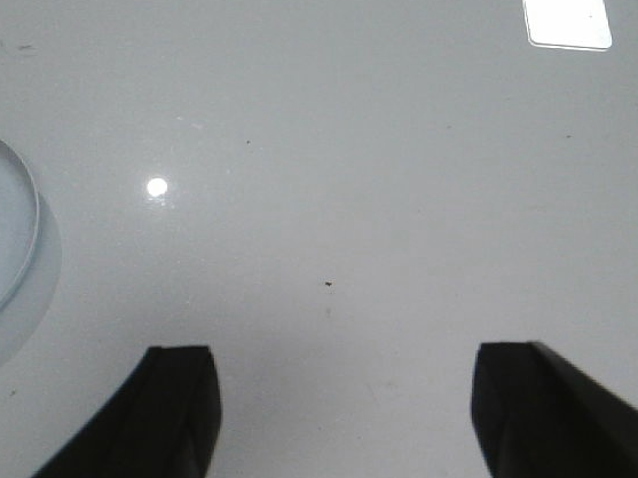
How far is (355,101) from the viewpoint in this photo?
1.512 feet

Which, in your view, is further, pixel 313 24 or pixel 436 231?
pixel 313 24

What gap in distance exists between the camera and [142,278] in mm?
386

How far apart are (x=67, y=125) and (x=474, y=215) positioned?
0.316m

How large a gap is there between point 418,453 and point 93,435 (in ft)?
0.968

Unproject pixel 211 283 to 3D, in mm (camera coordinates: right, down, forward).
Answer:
(-73, 30, 387)

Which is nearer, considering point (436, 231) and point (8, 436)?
point (8, 436)

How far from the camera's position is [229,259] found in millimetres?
395

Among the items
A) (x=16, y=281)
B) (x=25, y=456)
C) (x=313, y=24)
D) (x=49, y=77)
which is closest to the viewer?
(x=25, y=456)

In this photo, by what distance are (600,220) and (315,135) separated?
22.8 centimetres

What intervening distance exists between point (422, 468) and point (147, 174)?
0.277m

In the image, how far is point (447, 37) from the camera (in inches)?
19.57

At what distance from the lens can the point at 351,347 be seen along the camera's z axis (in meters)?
0.374

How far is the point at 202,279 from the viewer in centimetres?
38.7

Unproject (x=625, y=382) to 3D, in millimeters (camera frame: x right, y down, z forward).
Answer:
(204, 95, 374)

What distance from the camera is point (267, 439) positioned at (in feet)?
1.137

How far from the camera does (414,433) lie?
353 mm

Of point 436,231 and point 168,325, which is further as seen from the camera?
point 436,231

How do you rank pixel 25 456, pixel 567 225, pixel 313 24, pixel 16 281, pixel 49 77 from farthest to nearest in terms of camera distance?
1. pixel 313 24
2. pixel 49 77
3. pixel 567 225
4. pixel 16 281
5. pixel 25 456

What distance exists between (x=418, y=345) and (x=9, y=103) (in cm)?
35.5

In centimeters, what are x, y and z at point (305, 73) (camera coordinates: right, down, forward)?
(-1.1, -13.8, 47.0)

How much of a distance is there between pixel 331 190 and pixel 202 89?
0.449ft

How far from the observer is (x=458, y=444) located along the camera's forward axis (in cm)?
35.1
